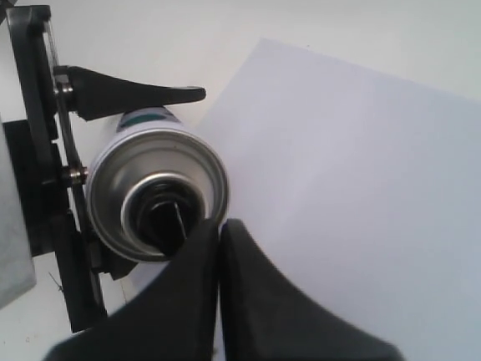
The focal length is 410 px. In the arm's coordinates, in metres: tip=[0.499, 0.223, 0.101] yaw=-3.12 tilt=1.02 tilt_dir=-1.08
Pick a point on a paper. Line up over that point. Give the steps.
Paper: pixel (351, 160)
Where the gripper would land: (344, 317)
Offset right in the image: about 0.016 m
Offset up in the image: about 0.081 m
Image right, in the arm's axes = (cos(yaw), sin(yaw)) = (cos(-3.12), sin(-3.12)) = (-1.000, -0.022)
Image up, in the arm's axes = (-sin(yaw), cos(yaw)) = (0.022, -1.000)
Move = offset right * image right + offset up * image up = 0.016 * (-1.000, -0.022) + 0.081 * (0.022, -1.000) = (-0.014, -0.081) m
Goal = tip + move = (0.499, 0.223) + (-0.014, -0.081) = (0.485, 0.142) m
Length of the move = sqrt((-0.014)^2 + (-0.081)^2) = 0.082 m
Lined up before moving (within 0.02 m)? 0.082 >= 0.02, so no
